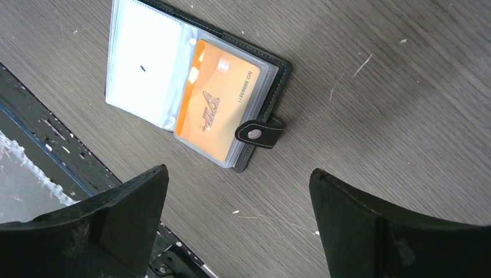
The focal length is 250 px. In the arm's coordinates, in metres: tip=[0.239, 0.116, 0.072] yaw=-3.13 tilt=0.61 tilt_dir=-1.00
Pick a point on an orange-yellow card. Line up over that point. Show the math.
Orange-yellow card: pixel (224, 75)
Spot straight below the gripper: (255, 149)
Offset right in the image ≈ -0.029 m
Offset up in the image ≈ 0.049 m
Image right, in the arm's axes = (cos(yaw), sin(yaw)) = (cos(-3.13), sin(-3.13)) = (-1.000, -0.012)
Image up, in the arm's axes = (-sin(yaw), cos(yaw)) = (0.012, -1.000)
Move = offset right × image right + offset up × image up = -0.029 × (-1.000, -0.012) + 0.049 × (0.012, -1.000) = (0.030, -0.049) m
New position = tip + move = (0.239, 0.116) + (0.030, -0.049) = (0.269, 0.067) m
Distance to move = √(0.030² + (-0.049)²) = 0.057 m
Already lined up (within 0.02 m)? 0.057 ≥ 0.02, so no
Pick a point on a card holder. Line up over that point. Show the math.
Card holder: pixel (246, 130)
Spot straight below the gripper: (255, 149)
Offset right in the image ≈ -0.003 m
Offset up in the image ≈ 0.018 m
Image right, in the arm's axes = (cos(yaw), sin(yaw)) = (cos(-3.13), sin(-3.13)) = (-1.000, -0.012)
Image up, in the arm's axes = (-sin(yaw), cos(yaw)) = (0.012, -1.000)
Move = offset right × image right + offset up × image up = -0.003 × (-1.000, -0.012) + 0.018 × (0.012, -1.000) = (0.003, -0.018) m
New position = tip + move = (0.239, 0.116) + (0.003, -0.018) = (0.242, 0.098) m
Distance to move = √(0.003² + (-0.018)²) = 0.018 m
Already lined up (within 0.02 m)? 0.018 < 0.02, so yes
